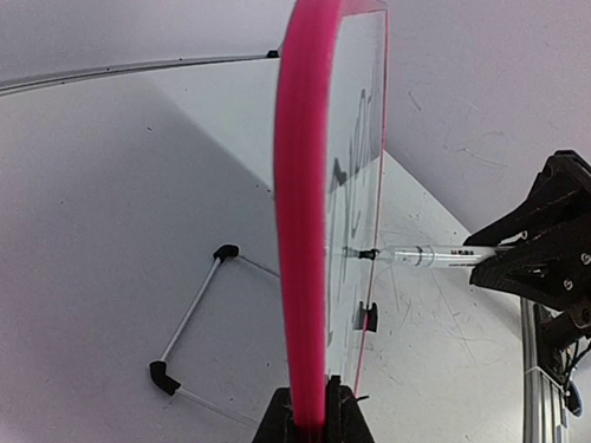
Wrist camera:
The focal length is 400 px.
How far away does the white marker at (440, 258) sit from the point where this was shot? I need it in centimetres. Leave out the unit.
16.9
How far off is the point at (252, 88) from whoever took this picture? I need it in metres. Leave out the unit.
0.636
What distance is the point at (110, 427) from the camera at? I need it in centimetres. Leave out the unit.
21.5
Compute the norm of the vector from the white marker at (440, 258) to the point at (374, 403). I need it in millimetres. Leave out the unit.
232
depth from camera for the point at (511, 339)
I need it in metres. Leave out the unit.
0.572
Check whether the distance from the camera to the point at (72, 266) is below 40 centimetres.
yes
